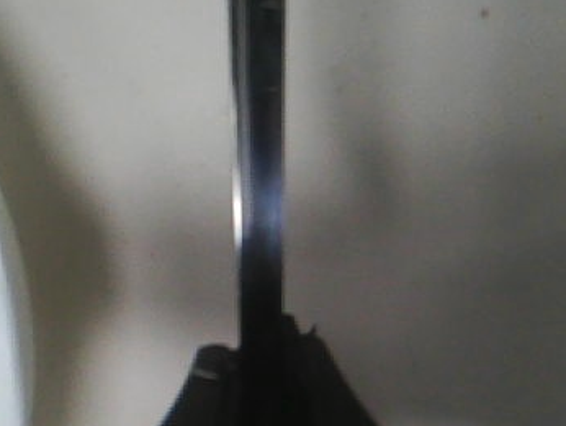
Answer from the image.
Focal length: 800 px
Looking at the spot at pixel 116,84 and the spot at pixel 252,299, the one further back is the spot at pixel 116,84.
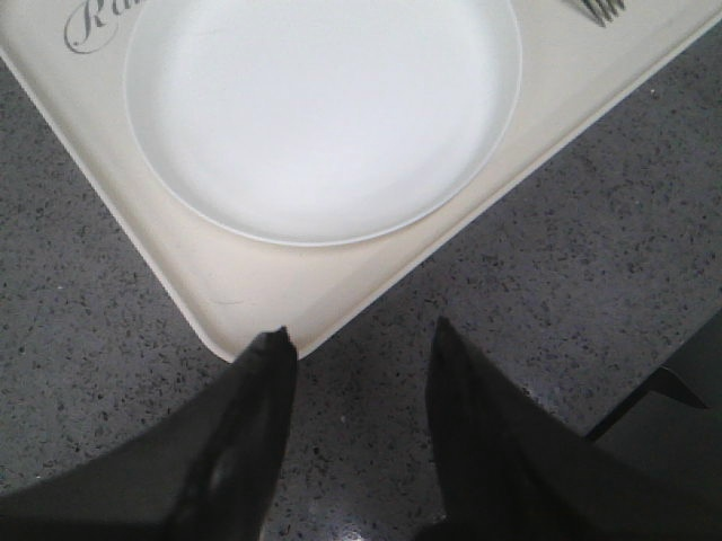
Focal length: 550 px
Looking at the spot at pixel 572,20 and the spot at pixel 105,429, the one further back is the spot at pixel 572,20.
